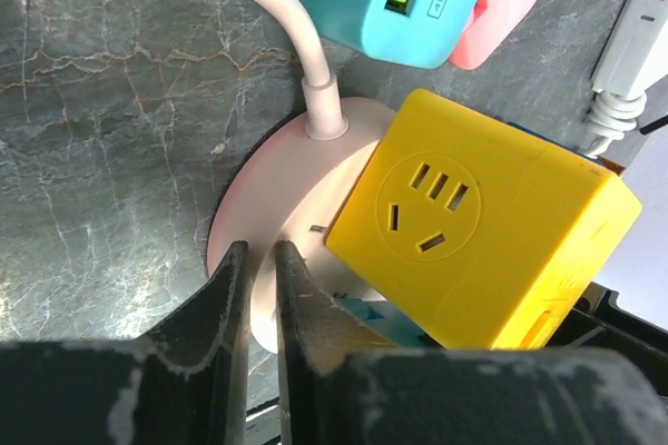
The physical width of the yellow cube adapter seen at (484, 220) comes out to 6.8 cm.
